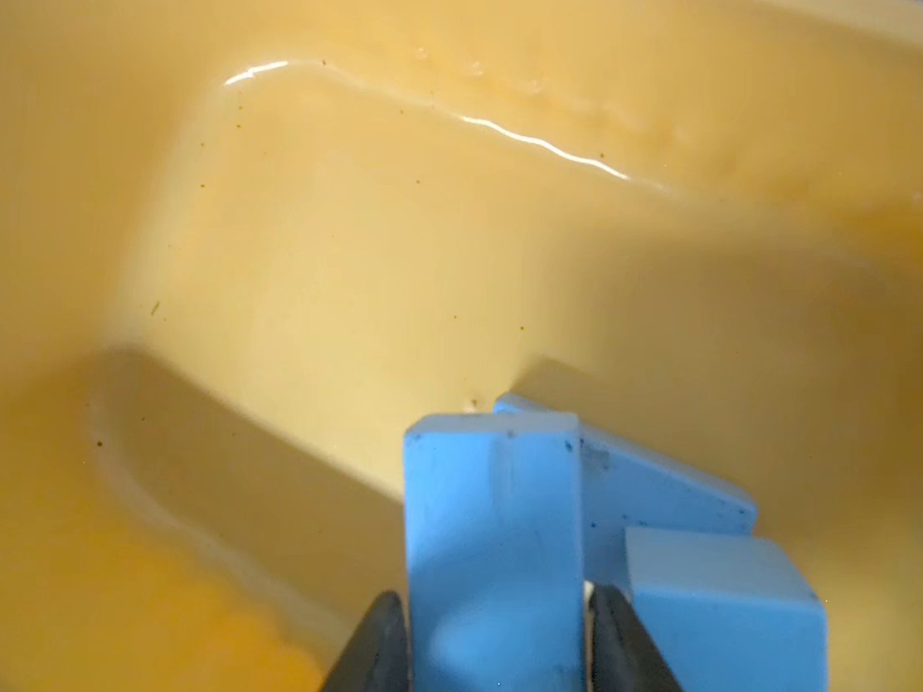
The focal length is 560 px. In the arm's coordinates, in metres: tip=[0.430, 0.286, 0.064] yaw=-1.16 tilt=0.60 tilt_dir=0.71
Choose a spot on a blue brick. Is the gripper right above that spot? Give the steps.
Blue brick: at (493, 510)
Where the gripper would land: (499, 616)
Error right in the picture ≈ 0.001 m
Error up in the picture ≈ 0.019 m
Picture right, in the arm's axes = (cos(yaw), sin(yaw)) = (cos(-1.16), sin(-1.16)) = (0.399, -0.917)
Picture up, in the arm's axes = (-sin(yaw), cos(yaw)) = (0.917, 0.399)
Move = error right × picture right + error up × picture up = 0.001 × (0.399, -0.917) + 0.019 × (0.917, 0.399) = (0.018, 0.007) m
Goal = tip + move = (0.430, 0.286) + (0.018, 0.007) = (0.448, 0.293) m
Length of the move = √(0.018² + 0.007²) = 0.019 m
Lined up (within 0.02 m)? 0.019 < 0.02, so yes
